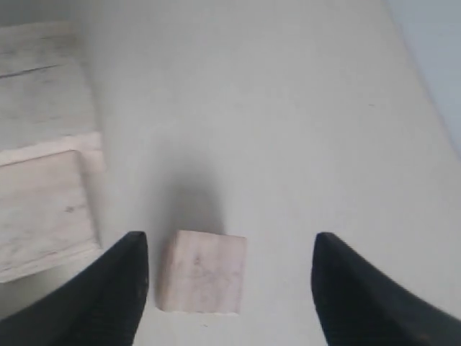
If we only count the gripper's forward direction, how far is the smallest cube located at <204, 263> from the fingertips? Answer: 92 mm.
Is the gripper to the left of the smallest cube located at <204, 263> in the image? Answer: No
